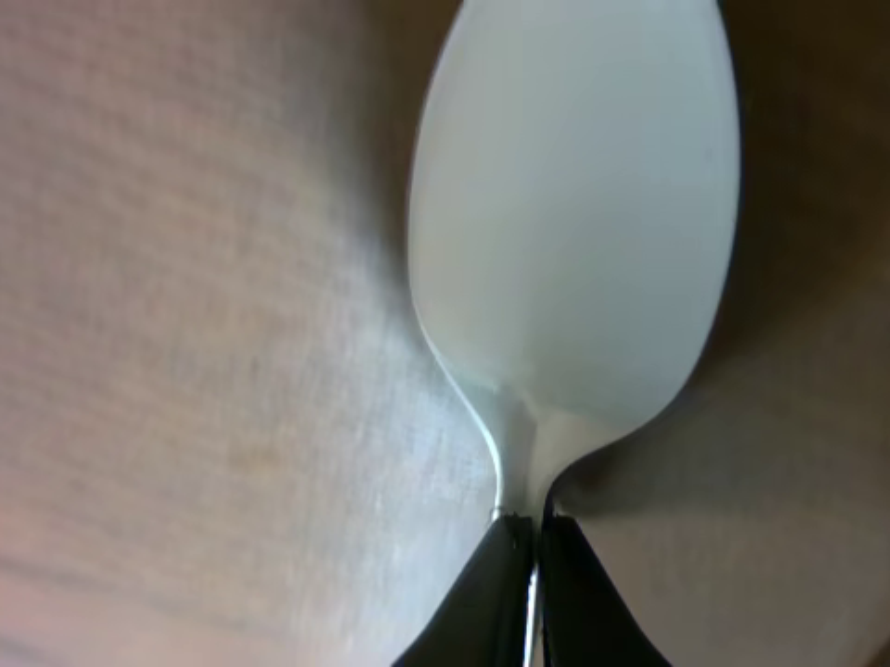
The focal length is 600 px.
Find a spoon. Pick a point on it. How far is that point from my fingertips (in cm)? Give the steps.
Where the fingertips would meet: at (521, 548), depth ~ 9.5 cm
Spoon: at (573, 173), depth ~ 6.8 cm
Forward = object depth - fingertip depth = 6.8 - 9.5 = -2.7 cm
Right of the fingertips ~ 0.6 cm
Down from the fingertips ~ -5.2 cm
Distance = sqrt(forward**2 + right**2 + down**2) = sqrt((-2.7)**2 + 0.6**2 + (-5.2)**2) = 5.9 cm
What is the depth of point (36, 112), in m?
0.072
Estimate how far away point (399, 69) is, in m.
0.064
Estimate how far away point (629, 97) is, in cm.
6.2
